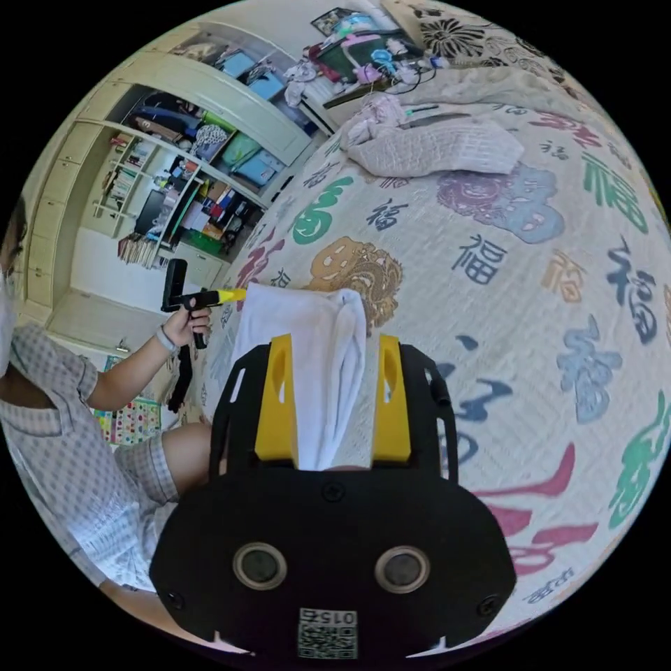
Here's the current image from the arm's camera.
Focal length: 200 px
Operator: Quick sanity check: the surface at (269, 243) more than 100 centimeters out from the camera?
(1) Yes
(2) No
Robot: (2)
Operator: distance camera the surface at (250, 226)
(1) 175 centimeters
(2) 264 centimeters
Robot: (1)
Operator: Using depth, how far is the surface at (245, 223) from the surface at (207, 256)?
(1) 54 centimeters
(2) 12 centimeters
(3) 26 centimeters
Robot: (1)
Operator: distance camera the surface at (207, 256)
(1) 72 centimeters
(2) 112 centimeters
(3) 173 centimeters
(4) 267 centimeters
Robot: (3)
Operator: Estimate the depth separation of the surface at (245, 223) relative to the surface at (296, 209).
(1) 388 centimeters
(2) 271 centimeters
(3) 189 centimeters
(4) 132 centimeters
Robot: (4)
Operator: The surface at (418, 276): less than 12 centimeters from camera?
(1) Yes
(2) No
Robot: (2)
Operator: the depth at the surface at (270, 183)?
(1) 157 centimeters
(2) 96 centimeters
(3) 59 centimeters
Robot: (1)
